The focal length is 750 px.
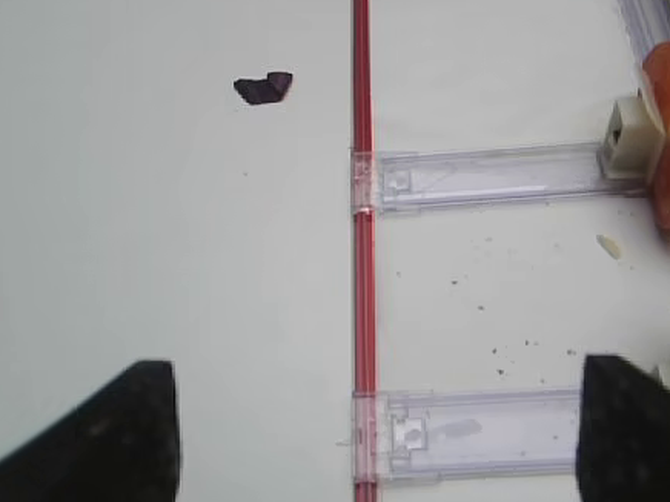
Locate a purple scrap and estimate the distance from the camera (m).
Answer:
(265, 88), 0.455 m

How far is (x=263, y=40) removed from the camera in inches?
18.81

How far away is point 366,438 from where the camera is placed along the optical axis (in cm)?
33.2

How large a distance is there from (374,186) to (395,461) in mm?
149

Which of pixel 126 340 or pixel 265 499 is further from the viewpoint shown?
pixel 126 340

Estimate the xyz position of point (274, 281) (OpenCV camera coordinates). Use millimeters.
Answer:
(-31, 15, 382)

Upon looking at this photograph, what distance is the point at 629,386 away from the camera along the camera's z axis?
0.102 m

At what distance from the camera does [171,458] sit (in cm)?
11.8

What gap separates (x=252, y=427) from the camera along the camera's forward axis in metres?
0.343

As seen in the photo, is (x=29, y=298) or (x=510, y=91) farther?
(x=510, y=91)

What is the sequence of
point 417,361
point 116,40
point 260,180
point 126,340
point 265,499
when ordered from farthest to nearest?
point 116,40
point 260,180
point 126,340
point 417,361
point 265,499

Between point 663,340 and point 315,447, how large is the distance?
0.538ft

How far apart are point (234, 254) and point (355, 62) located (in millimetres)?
147

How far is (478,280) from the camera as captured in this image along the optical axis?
1.204 ft

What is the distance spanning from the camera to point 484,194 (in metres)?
0.393

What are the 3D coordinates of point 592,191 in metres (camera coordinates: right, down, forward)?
(0.133, -0.031, 0.384)

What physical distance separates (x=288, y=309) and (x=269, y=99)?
0.143 m

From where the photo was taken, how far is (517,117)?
0.417 metres
